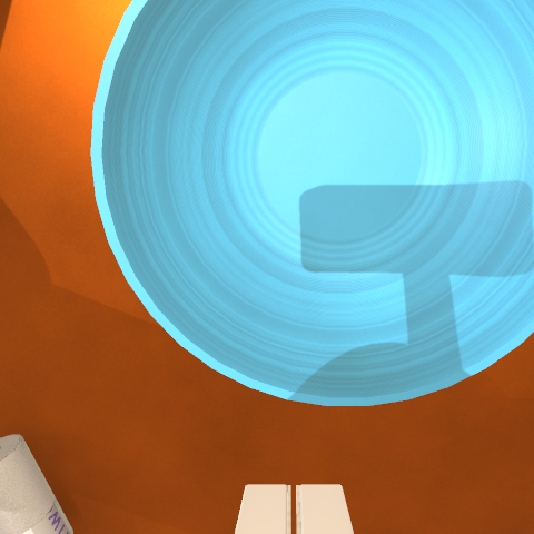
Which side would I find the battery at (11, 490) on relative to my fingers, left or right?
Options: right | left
left
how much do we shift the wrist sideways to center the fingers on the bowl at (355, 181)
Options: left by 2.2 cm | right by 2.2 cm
right by 2.2 cm
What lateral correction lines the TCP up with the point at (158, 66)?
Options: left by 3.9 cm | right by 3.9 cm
left by 3.9 cm
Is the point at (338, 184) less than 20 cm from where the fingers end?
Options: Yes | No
Yes
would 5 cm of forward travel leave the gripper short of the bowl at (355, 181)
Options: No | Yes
Yes
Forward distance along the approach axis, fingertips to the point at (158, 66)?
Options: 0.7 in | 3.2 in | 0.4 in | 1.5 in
3.2 in
